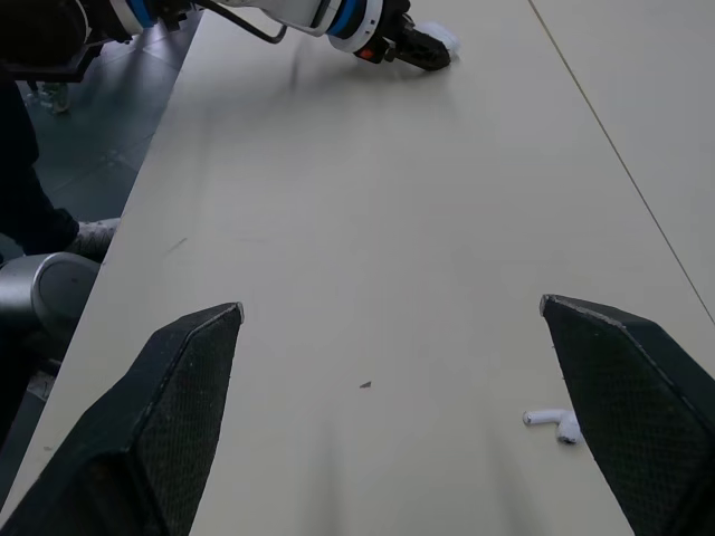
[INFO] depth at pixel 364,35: 380 millimetres
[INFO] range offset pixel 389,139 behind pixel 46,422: 140 millimetres
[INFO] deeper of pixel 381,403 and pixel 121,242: pixel 121,242
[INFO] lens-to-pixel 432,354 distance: 252 millimetres
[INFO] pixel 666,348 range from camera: 70 millimetres
